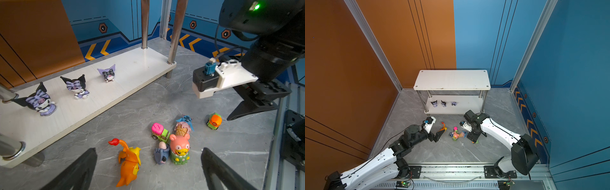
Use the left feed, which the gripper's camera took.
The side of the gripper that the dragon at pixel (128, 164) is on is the left.
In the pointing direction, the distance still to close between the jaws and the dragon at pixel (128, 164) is 71 mm.
